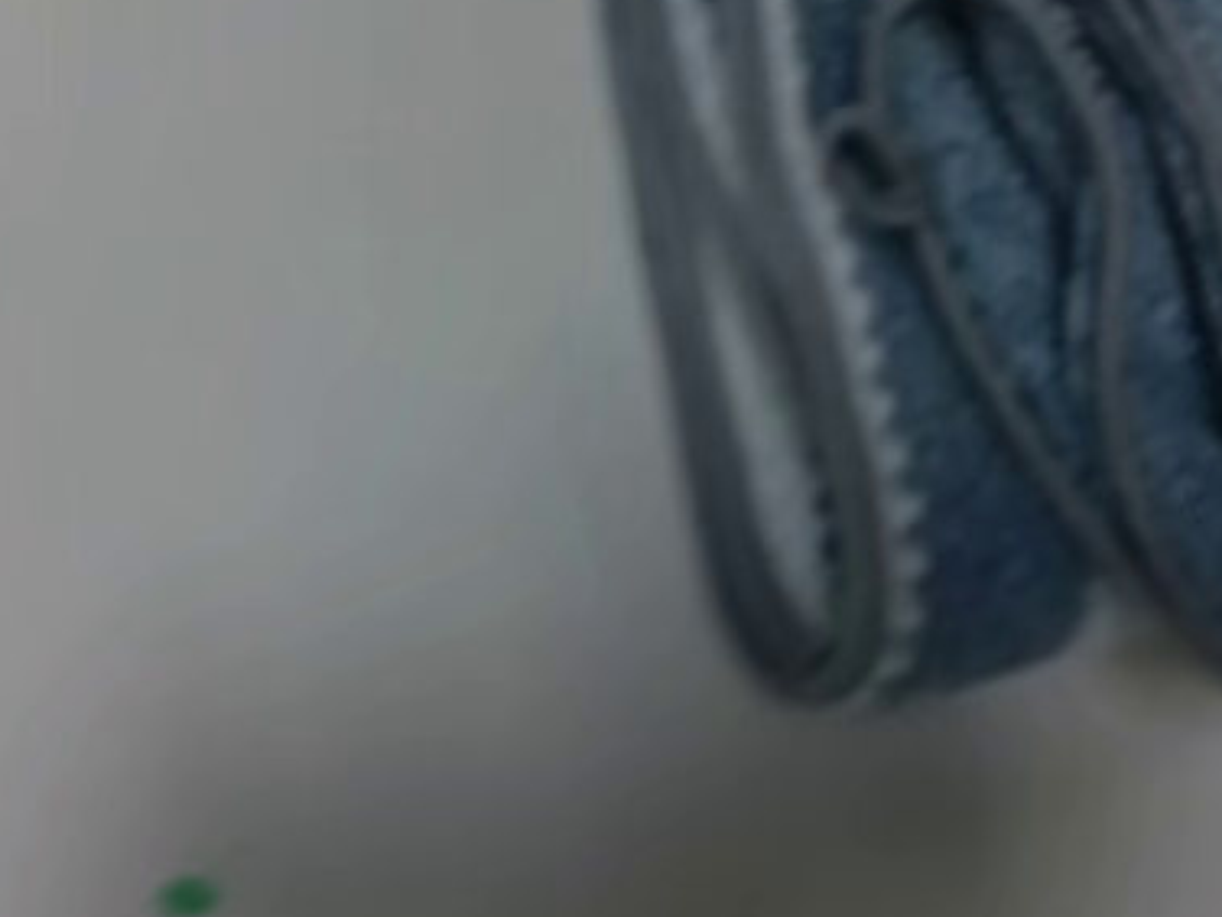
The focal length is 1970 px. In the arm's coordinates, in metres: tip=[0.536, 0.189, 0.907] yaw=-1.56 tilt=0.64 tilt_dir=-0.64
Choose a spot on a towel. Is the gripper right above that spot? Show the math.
Towel: at (1100, 4)
Where the gripper would land: (67, 588)
Offset right in the picture ~ 0.143 m
Offset up in the picture ~ 0.088 m
Picture right, in the arm's axes = (cos(yaw), sin(yaw)) = (cos(-1.56), sin(-1.56)) = (0.011, -1.000)
Picture up, in the arm's axes = (-sin(yaw), cos(yaw)) = (1.000, 0.011)
Move = offset right * picture right + offset up * picture up = 0.143 * (0.011, -1.000) + 0.088 * (1.000, 0.011) = (0.090, -0.142) m
Goal = tip + move = (0.536, 0.189) + (0.090, -0.142) = (0.626, 0.047) m
Length of the move = sqrt(0.090**2 + (-0.142)**2) = 0.168 m
Lined up (within 0.02 m)? 0.168 >= 0.02, so no
